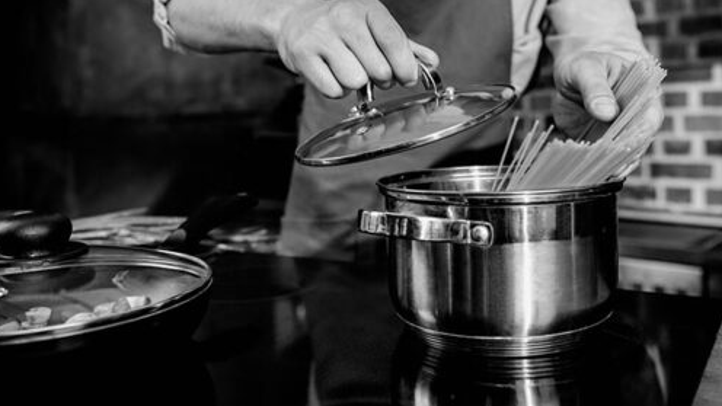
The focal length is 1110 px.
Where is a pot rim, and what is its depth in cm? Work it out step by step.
Position in the image: (484, 198)
Endpoints: (376, 184), (615, 192)
Size in pixels = sqrt((615 - 376)**2 + (192 - 184)**2) = 239 px
Physical size ~ 19.1 cm
Distance = focal length * physical size / size in pixels = 1110 * 19.1 / 239 = 88.7 cm
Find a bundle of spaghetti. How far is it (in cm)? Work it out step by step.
Position in the image: (585, 150)
Endpoints: (492, 189), (664, 77)
Size in pixels = sqrt((664 - 492)**2 + (189 - 77)**2) = 205 px
Physical size ~ 18.7 cm
Distance = focal length * physical size / size in pixels = 1110 * 18.7 / 205 = 101.3 cm
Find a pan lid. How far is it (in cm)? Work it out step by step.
Position in the image: (403, 120)
Endpoints: (296, 154), (514, 90)
Size in pixels = sqrt((514 - 296)**2 + (154 - 90)**2) = 227 px
Physical size ~ 20.1 cm
Distance = focal length * physical size / size in pixels = 1110 * 20.1 / 227 = 98.3 cm
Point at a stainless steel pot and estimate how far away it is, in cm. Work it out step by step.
Position in the image: (497, 261)
Endpoints: (360, 229), (616, 281)
Size in pixels = sqrt((616 - 360)**2 + (281 - 229)**2) = 261 px
Physical size ~ 20.8 cm
Distance = focal length * physical size / size in pixels = 1110 * 20.8 / 261 = 88.5 cm
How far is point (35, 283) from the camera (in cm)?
96.8
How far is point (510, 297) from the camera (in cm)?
87.1
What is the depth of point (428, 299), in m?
0.897
